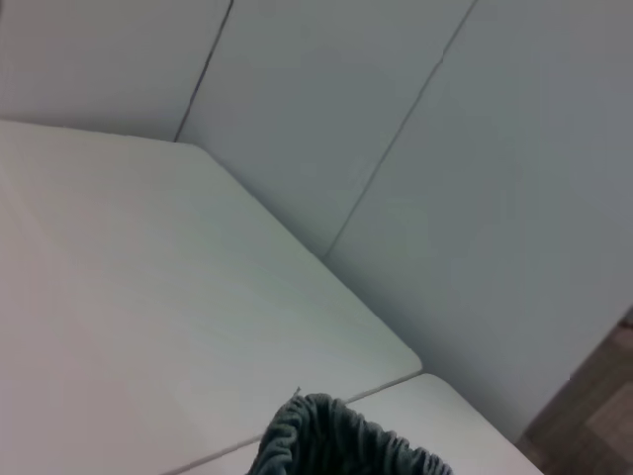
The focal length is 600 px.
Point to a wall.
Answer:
(415, 148)

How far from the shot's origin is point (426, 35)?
789 mm

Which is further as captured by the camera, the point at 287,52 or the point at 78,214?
the point at 287,52

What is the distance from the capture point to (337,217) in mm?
903

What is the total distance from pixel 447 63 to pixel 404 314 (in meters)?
0.342

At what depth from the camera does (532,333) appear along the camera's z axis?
74.6 cm

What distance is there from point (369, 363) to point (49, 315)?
14.51 inches

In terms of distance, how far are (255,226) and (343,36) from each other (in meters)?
0.304

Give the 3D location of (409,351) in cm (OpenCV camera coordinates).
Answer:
(13.4, 15.0, 80.8)

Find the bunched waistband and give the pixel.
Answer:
[336,441]

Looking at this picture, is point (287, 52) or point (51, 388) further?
point (287, 52)

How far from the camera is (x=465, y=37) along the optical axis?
75.7cm

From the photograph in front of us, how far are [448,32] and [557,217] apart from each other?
270 millimetres

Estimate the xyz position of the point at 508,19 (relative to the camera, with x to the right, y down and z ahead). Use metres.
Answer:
(0.237, -0.263, 0.724)

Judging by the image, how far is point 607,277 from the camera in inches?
27.07

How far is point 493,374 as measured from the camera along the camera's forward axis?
78.2 centimetres

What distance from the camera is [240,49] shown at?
98.2 cm

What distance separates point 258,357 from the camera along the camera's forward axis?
649 millimetres
